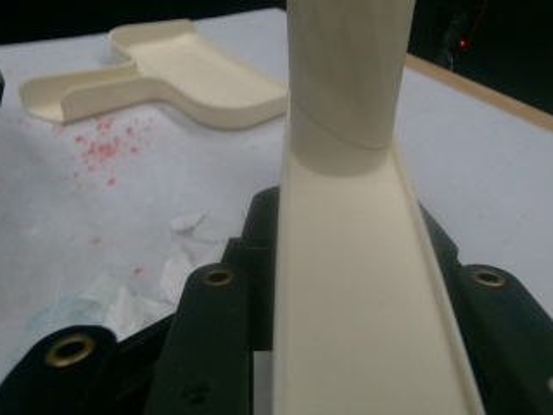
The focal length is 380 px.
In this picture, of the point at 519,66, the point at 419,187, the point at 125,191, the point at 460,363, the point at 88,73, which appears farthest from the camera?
the point at 519,66

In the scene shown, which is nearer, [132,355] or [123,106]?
[132,355]

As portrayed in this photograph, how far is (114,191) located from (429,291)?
0.190 meters

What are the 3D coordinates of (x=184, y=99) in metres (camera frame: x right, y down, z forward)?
(-0.065, -0.076, 0.270)

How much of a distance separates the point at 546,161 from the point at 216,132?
0.864 feet

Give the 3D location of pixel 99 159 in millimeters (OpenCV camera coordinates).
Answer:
(-107, -29, 235)

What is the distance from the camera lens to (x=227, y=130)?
27.3 centimetres

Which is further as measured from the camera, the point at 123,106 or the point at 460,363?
the point at 123,106

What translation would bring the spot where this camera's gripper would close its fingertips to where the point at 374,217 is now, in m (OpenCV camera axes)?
(0.006, -0.004, -0.027)

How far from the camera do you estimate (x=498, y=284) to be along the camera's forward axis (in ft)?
0.223

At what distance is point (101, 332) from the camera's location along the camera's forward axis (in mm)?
65

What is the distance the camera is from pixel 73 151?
0.238 m

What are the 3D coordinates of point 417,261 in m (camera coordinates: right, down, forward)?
(0.029, 0.011, 0.075)

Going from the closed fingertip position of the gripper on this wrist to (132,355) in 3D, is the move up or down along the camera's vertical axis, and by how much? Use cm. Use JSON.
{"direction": "down", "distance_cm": 1.9}

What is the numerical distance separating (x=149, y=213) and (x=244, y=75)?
0.613 feet

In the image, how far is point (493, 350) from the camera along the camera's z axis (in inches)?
2.18

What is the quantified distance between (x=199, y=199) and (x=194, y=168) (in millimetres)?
29

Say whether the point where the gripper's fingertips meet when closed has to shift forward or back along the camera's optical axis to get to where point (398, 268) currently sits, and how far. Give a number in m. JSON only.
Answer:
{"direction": "back", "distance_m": 0.037}

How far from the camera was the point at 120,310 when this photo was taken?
0.525 ft

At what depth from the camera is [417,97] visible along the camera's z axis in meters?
0.354

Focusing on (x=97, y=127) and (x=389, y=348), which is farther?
(x=97, y=127)

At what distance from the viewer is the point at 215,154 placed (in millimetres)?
250

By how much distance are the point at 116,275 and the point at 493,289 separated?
0.156 meters

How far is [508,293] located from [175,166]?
204 millimetres

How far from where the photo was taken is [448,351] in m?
0.061

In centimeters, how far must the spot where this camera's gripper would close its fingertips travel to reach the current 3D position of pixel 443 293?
4.7

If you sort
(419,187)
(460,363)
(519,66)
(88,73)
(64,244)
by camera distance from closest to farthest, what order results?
1. (460,363)
2. (64,244)
3. (419,187)
4. (88,73)
5. (519,66)
